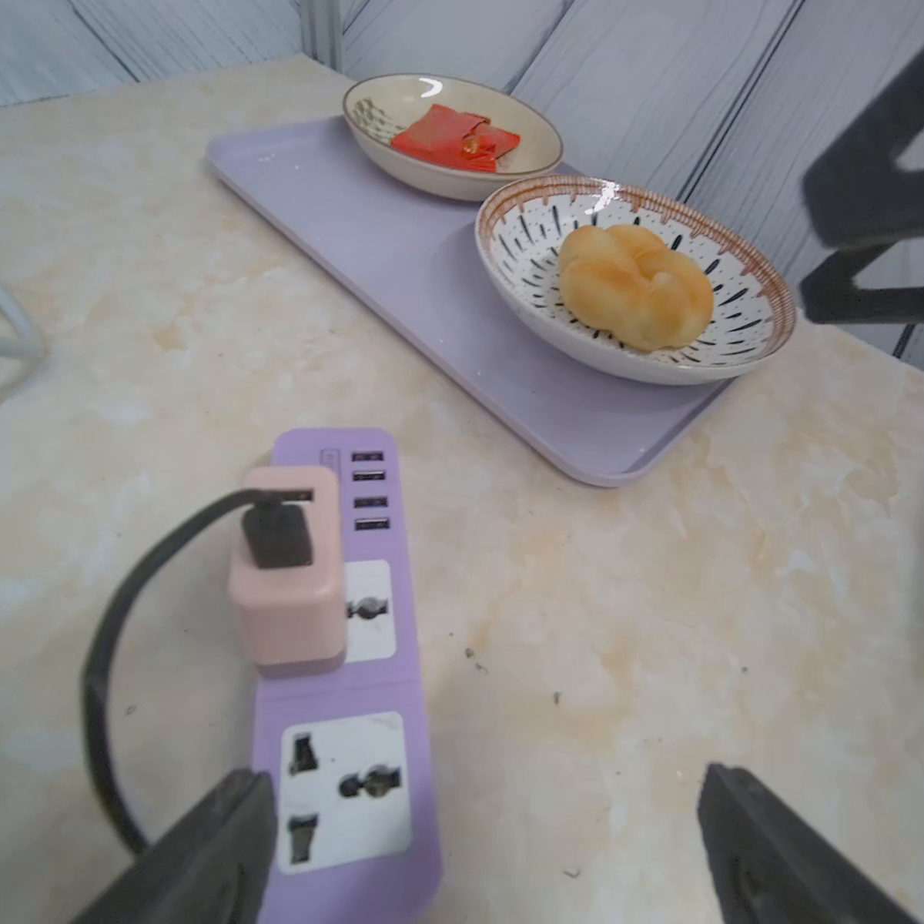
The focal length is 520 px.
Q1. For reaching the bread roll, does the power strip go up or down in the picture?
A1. up

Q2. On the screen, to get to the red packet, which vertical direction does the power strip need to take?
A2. up

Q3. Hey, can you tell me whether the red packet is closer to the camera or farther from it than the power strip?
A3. farther

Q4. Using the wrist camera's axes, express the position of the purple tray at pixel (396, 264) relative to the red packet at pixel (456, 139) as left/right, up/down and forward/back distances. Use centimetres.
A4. 3.7 centimetres left, then 12.5 centimetres down, then 8.5 centimetres back

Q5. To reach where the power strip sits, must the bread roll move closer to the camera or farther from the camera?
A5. closer

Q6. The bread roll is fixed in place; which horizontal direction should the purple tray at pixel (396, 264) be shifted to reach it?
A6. right

